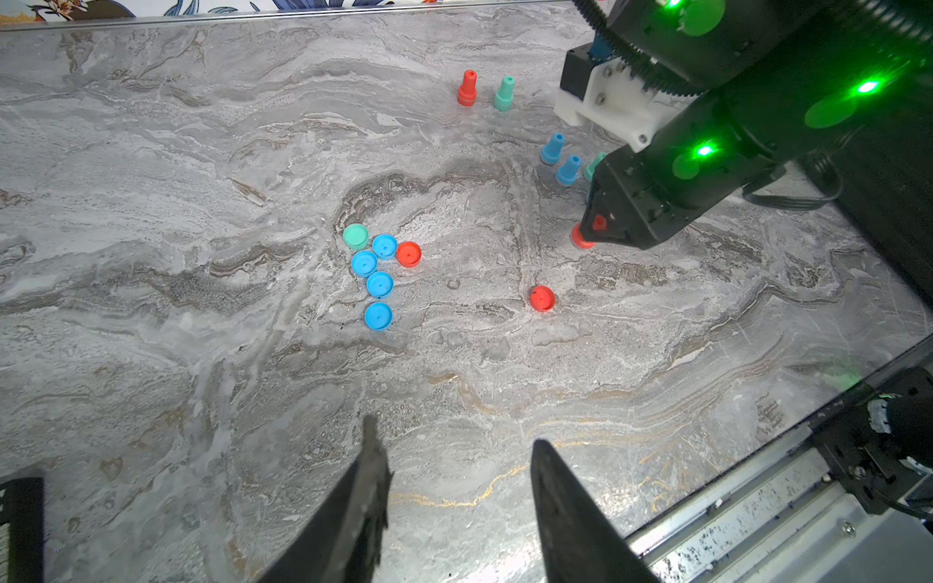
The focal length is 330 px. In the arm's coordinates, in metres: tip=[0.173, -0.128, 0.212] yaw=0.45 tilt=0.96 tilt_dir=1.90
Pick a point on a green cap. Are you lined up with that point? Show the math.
Green cap: pixel (354, 233)
Spot straight below the gripper: (419, 457)
Error right in the picture ≈ -0.080 m
Error up in the picture ≈ 0.197 m
Picture right, in the arm's axes = (cos(yaw), sin(yaw)) = (cos(0.45), sin(0.45)) = (0.900, 0.435)
Picture up, in the arm's axes = (-sin(yaw), cos(yaw)) = (-0.435, 0.900)
Move = error right * picture right + error up * picture up = -0.080 * (0.900, 0.435) + 0.197 * (-0.435, 0.900) = (-0.158, 0.143) m
Target = tip + move = (0.173, -0.128) + (-0.158, 0.143) = (0.015, 0.015) m
Length of the move = sqrt((-0.158)^2 + 0.143^2) = 0.213 m
Lined up (within 0.02 m)? 0.213 >= 0.02, so no
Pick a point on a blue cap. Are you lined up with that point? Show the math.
Blue cap: pixel (377, 318)
Spot straight below the gripper: (419, 457)
Error right in the picture ≈ -0.048 m
Error up in the picture ≈ 0.111 m
Picture right, in the arm's axes = (cos(yaw), sin(yaw)) = (cos(0.45), sin(0.45)) = (0.900, 0.435)
Picture up, in the arm's axes = (-sin(yaw), cos(yaw)) = (-0.435, 0.900)
Move = error right * picture right + error up * picture up = -0.048 * (0.900, 0.435) + 0.111 * (-0.435, 0.900) = (-0.091, 0.079) m
Target = tip + move = (0.173, -0.128) + (-0.091, 0.079) = (0.082, -0.049) m
Length of the move = sqrt((-0.091)^2 + 0.079^2) = 0.121 m
Lined up (within 0.02 m)? 0.121 >= 0.02, so no
